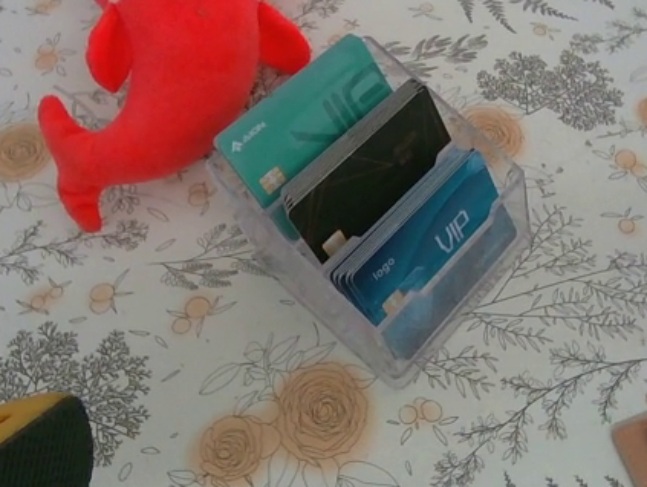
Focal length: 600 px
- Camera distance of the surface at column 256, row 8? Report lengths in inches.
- 12.7 in
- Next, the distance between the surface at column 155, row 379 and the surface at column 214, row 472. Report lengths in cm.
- 5.0 cm
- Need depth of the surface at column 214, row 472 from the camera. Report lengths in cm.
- 26.7 cm
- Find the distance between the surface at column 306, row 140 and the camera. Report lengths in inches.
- 10.6 in
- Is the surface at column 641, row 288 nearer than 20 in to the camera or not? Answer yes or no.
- Yes
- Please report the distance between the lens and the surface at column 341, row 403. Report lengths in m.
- 0.276 m
